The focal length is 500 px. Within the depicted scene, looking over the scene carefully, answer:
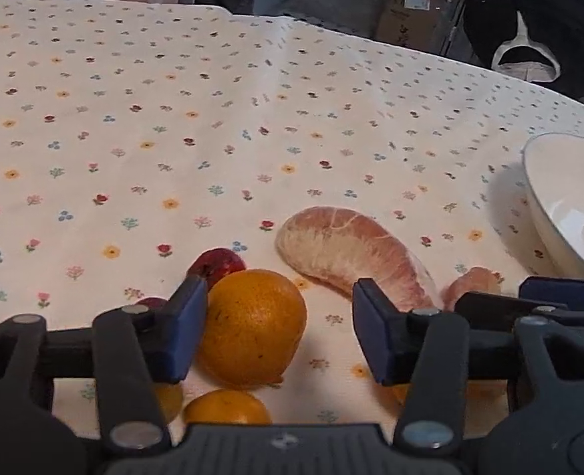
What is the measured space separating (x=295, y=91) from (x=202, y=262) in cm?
20.7

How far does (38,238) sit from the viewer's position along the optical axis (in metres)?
0.207

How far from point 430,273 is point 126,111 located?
0.206m

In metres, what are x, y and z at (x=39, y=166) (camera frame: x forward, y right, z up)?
(0.239, -0.135, 0.034)

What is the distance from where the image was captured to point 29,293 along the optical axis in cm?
18.6

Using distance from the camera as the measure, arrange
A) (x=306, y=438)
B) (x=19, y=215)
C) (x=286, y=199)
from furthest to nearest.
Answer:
(x=286, y=199) > (x=19, y=215) > (x=306, y=438)

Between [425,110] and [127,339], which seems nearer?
[127,339]

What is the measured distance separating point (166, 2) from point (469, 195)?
1117mm

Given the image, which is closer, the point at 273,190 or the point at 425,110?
the point at 273,190

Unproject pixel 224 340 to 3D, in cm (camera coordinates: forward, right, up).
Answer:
(16.5, -2.2, -3.5)

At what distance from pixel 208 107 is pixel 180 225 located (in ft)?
0.380

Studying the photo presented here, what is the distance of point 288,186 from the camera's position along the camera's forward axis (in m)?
0.281

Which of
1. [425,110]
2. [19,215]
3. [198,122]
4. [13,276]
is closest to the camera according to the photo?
[13,276]

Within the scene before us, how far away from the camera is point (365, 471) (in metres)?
0.056

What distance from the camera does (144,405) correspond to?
0.233ft

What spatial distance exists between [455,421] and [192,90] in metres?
0.311

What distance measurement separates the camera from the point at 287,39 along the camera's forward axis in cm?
44.5

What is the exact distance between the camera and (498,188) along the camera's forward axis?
0.331 metres

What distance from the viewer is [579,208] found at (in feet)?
1.075

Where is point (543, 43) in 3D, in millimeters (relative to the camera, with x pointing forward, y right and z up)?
(1050, 630, 459)

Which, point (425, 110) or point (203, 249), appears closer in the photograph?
point (203, 249)

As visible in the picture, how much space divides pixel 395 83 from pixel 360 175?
0.542 feet

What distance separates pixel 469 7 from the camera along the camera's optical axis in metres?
1.079
